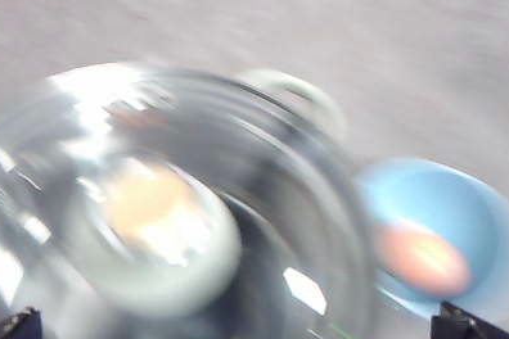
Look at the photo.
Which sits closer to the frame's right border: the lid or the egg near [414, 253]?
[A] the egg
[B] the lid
A
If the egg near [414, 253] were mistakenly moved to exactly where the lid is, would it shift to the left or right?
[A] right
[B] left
B
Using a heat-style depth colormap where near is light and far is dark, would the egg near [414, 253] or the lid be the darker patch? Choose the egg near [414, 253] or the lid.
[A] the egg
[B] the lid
A
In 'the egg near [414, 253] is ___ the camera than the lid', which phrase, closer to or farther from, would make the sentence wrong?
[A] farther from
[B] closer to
B
